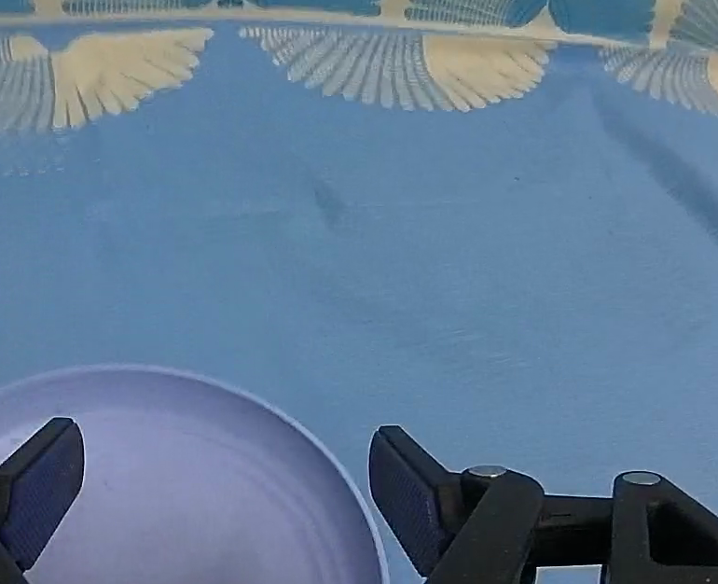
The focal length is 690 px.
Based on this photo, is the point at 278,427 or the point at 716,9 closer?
the point at 278,427

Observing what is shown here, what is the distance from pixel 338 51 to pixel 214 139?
0.156 metres

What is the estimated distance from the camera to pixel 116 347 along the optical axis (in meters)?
0.329

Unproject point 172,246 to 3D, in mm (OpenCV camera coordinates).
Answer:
(-106, -26, 384)

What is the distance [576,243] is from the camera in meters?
0.417

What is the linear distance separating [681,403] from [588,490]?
0.266 feet

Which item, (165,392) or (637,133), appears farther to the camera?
(637,133)

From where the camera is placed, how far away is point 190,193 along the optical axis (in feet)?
1.373

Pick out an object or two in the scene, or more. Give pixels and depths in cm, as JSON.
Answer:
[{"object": "plate", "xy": [216, 488], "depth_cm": 27.4}]

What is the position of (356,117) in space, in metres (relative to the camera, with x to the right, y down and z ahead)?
(0.000, -0.126, 0.494)

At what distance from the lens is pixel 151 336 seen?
336 mm

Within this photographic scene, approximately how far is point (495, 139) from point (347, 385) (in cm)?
24.9

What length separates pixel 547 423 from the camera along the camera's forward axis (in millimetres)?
319

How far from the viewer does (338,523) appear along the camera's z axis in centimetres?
25.1

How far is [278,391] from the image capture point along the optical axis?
1.051 ft

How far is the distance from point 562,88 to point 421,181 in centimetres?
20.0

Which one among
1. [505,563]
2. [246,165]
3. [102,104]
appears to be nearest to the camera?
[505,563]

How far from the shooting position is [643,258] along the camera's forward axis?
1.350ft
